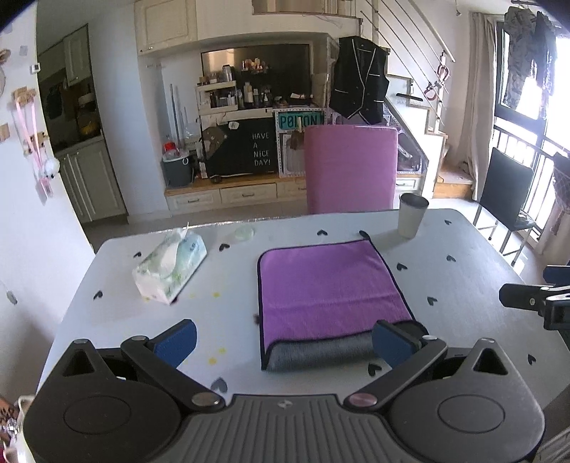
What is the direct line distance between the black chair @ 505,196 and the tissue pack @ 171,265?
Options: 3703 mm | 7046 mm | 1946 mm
1946 mm
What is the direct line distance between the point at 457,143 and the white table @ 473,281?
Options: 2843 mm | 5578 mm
2843 mm
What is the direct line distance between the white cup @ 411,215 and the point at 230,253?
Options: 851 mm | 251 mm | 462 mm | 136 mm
462 mm
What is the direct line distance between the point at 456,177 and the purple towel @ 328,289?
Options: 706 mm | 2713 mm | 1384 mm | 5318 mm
2713 mm
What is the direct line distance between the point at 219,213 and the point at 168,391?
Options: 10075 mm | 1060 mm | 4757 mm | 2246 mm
2246 mm
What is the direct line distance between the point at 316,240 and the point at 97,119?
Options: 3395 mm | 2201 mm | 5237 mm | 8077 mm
2201 mm
